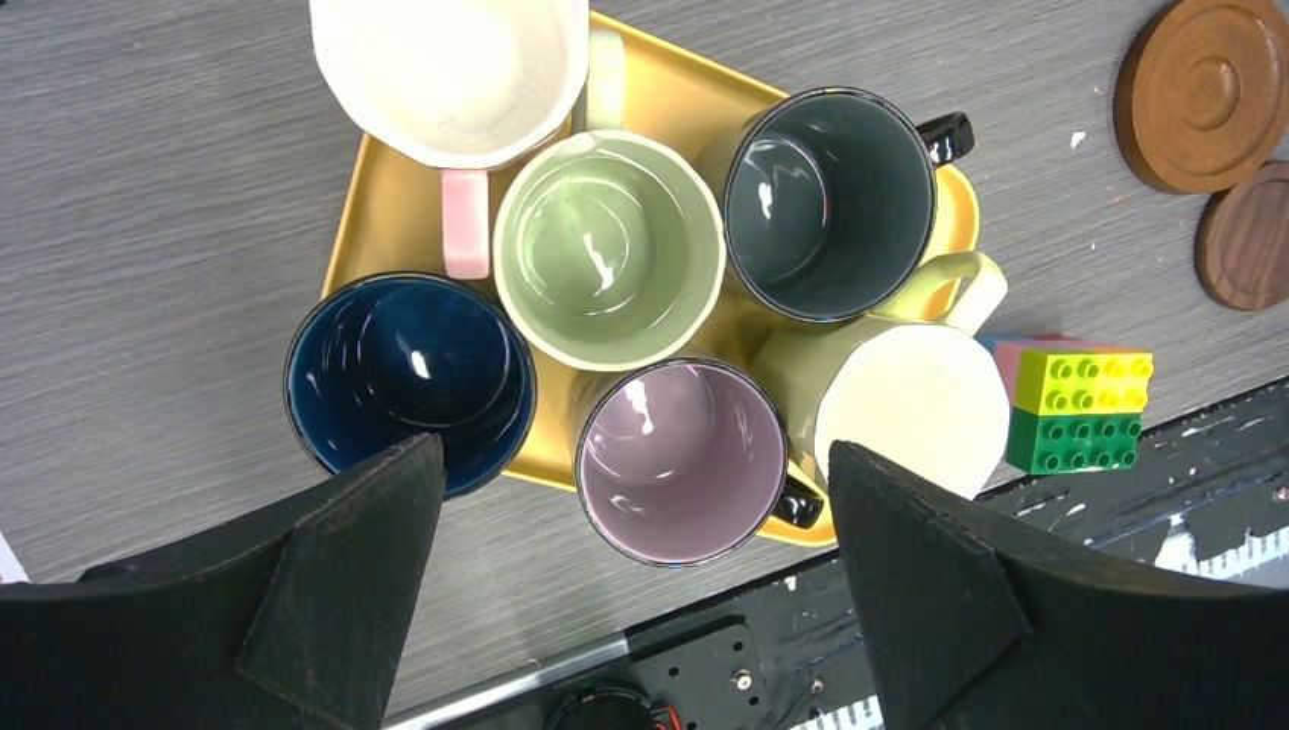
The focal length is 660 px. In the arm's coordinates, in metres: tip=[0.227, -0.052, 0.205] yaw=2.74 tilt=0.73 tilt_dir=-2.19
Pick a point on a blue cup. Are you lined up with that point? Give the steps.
Blue cup: at (409, 361)
Going straight down, the gripper lands at: (586, 372)
Error right in the picture ≈ -0.077 m
Error up in the picture ≈ -0.006 m
Picture right, in the arm's axes = (cos(yaw), sin(yaw)) = (cos(2.74), sin(2.74)) = (-0.920, 0.391)
Picture up, in the arm's axes = (-sin(yaw), cos(yaw)) = (-0.391, -0.920)
Move = error right × picture right + error up × picture up = -0.077 × (-0.920, 0.391) + (-0.006) × (-0.391, -0.920) = (0.073, -0.025) m
New position = tip + move = (0.227, -0.052) + (0.073, -0.025) = (0.300, -0.077) m
Length of the move = √(0.073² + (-0.025)²) = 0.077 m
Lined up (within 0.02 m)? 0.077 ≥ 0.02, so no
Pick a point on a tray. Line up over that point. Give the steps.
Tray: at (386, 239)
Going straight down, the gripper lands at: (586, 372)
Error right in the picture ≈ -0.085 m
Error up in the picture ≈ 0.051 m
Picture right, in the arm's axes = (cos(yaw), sin(yaw)) = (cos(2.74), sin(2.74)) = (-0.920, 0.391)
Picture up, in the arm's axes = (-sin(yaw), cos(yaw)) = (-0.391, -0.920)
Move = error right × picture right + error up × picture up = -0.085 × (-0.920, 0.391) + 0.051 × (-0.391, -0.920) = (0.058, -0.080) m
New position = tip + move = (0.227, -0.052) + (0.058, -0.080) = (0.285, -0.132) m
Length of the move = √(0.058² + (-0.080)²) = 0.099 m
Lined up before moving (within 0.02 m)? 0.099 ≥ 0.02, so no
